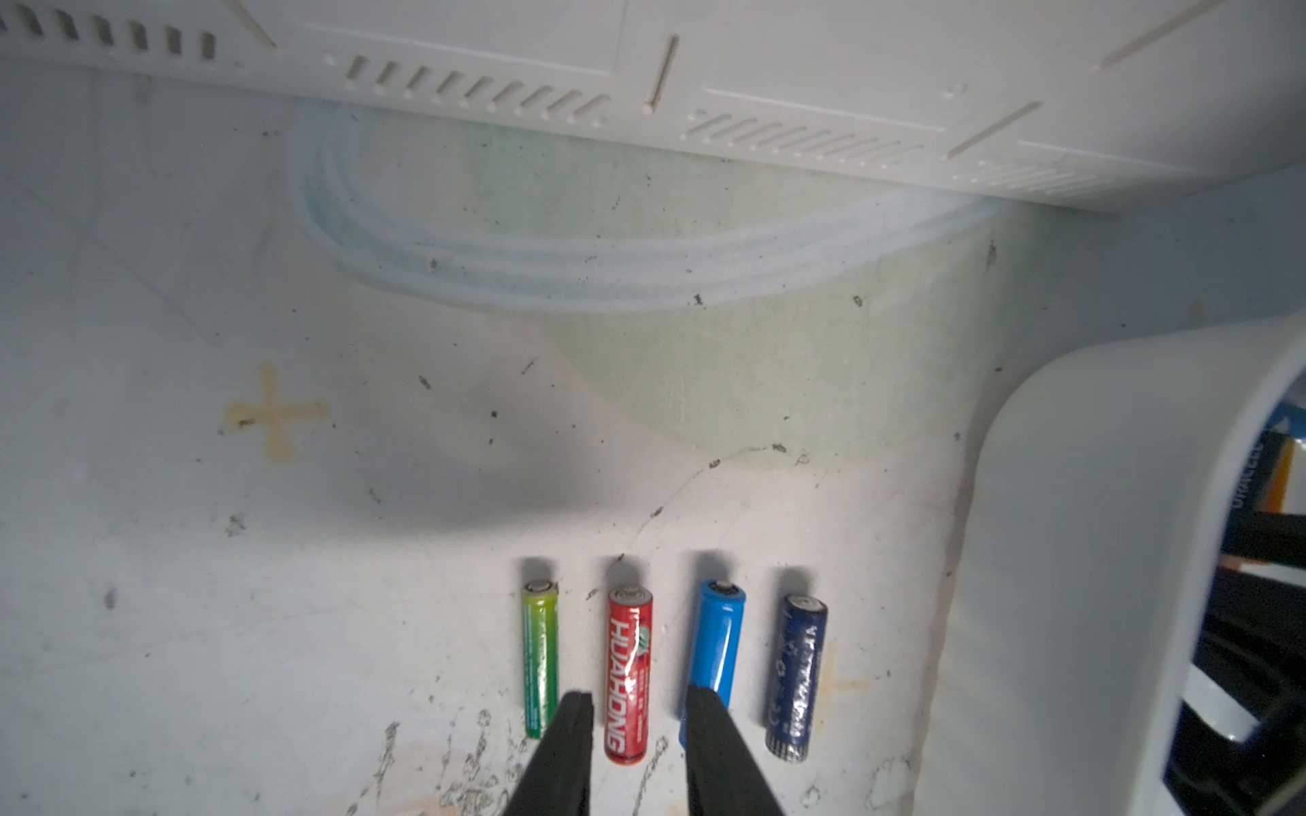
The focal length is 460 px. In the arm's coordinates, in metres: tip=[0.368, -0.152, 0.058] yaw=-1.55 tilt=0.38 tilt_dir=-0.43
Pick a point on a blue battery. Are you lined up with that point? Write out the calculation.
Blue battery: at (791, 709)
Where the gripper would land: (619, 604)
Offset right in the image ≈ 0.054 m
Offset up in the image ≈ -0.037 m
Image right, in the arm's axes = (cos(yaw), sin(yaw)) = (cos(-1.55), sin(-1.55)) = (0.021, -1.000)
Image up, in the arm's axes = (-sin(yaw), cos(yaw)) = (1.000, 0.021)
Move = offset right × image right + offset up × image up = 0.054 × (0.021, -1.000) + (-0.037) × (1.000, 0.021) = (-0.036, -0.055) m
New position = tip + move = (0.368, -0.152) + (-0.036, -0.055) = (0.332, -0.207) m
Length of the move = √((-0.036)² + (-0.055)²) = 0.066 m
Lined up (within 0.02 m)? 0.066 ≥ 0.02, so no
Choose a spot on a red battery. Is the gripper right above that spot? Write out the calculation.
Red battery: at (628, 599)
Where the gripper would land: (619, 604)
Offset right in the image ≈ 0.003 m
Offset up in the image ≈ 0.001 m
Image right, in the arm's axes = (cos(yaw), sin(yaw)) = (cos(-1.55), sin(-1.55)) = (0.021, -1.000)
Image up, in the arm's axes = (-sin(yaw), cos(yaw)) = (1.000, 0.021)
Move = offset right × image right + offset up × image up = 0.003 × (0.021, -1.000) + 0.001 × (1.000, 0.021) = (0.001, -0.003) m
New position = tip + move = (0.368, -0.152) + (0.001, -0.003) = (0.369, -0.155) m
Length of the move = √(0.001² + (-0.003)²) = 0.003 m
Lined up (within 0.02 m)? 0.003 < 0.02, so yes
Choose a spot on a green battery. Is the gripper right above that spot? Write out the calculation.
Green battery: at (541, 590)
Where the gripper would land: (619, 604)
Offset right in the image ≈ -0.021 m
Offset up in the image ≈ 0.003 m
Image right, in the arm's axes = (cos(yaw), sin(yaw)) = (cos(-1.55), sin(-1.55)) = (0.021, -1.000)
Image up, in the arm's axes = (-sin(yaw), cos(yaw)) = (1.000, 0.021)
Move = offset right × image right + offset up × image up = -0.021 × (0.021, -1.000) + 0.003 × (1.000, 0.021) = (0.003, 0.021) m
New position = tip + move = (0.368, -0.152) + (0.003, 0.021) = (0.371, -0.131) m
Length of the move = √(0.003² + 0.021²) = 0.021 m
Lined up (within 0.02 m)? 0.021 ≥ 0.02, so no
